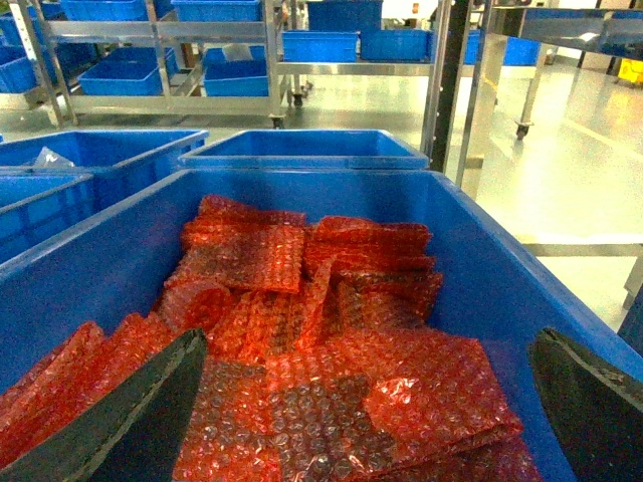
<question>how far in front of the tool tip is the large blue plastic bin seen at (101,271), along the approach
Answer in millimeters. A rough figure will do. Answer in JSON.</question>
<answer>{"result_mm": 198}</answer>
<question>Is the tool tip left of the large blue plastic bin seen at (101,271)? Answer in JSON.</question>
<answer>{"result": false}</answer>
